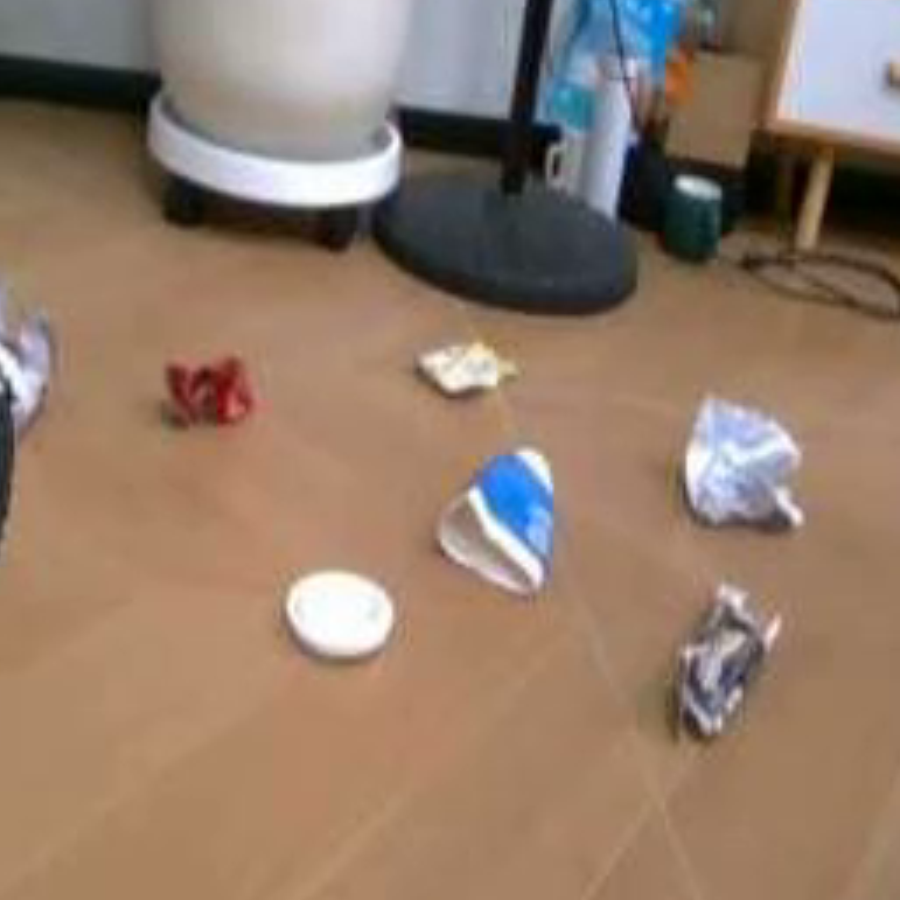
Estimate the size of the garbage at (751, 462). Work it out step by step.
True size ≈ 12.0 cm
Opposite edges: (684, 462), (796, 462)
Size in pixels = 796 - 684 = 112 px
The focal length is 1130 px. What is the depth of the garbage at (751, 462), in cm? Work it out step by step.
Depth = focal length · true size / size in pixels = 1130 · 12.0 / 112 = 121.1 cm
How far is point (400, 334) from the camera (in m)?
1.49
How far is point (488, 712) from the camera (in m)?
0.94
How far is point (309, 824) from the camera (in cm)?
81.8
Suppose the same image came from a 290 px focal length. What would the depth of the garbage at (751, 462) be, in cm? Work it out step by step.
Depth = focal length · true size / size in pixels = 290 · 12.0 / 112 = 31.1 cm
